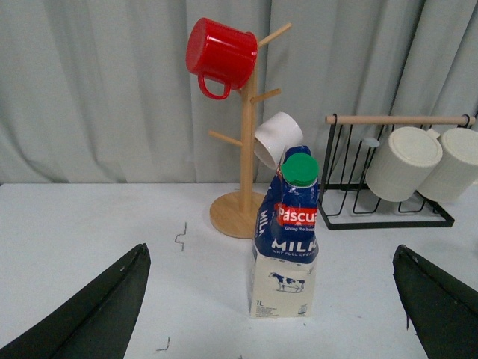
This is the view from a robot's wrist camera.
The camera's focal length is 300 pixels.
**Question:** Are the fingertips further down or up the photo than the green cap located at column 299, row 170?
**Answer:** down

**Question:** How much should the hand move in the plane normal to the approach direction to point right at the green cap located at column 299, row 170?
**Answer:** right: 45 mm, then down: 50 mm

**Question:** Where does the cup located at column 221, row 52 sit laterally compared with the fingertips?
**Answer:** left: 29 mm

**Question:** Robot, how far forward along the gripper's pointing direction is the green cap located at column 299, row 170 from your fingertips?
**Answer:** around 155 mm

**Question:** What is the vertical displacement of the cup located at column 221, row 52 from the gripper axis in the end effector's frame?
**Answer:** up: 28 mm

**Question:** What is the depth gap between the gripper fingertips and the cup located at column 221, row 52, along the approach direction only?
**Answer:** around 302 mm

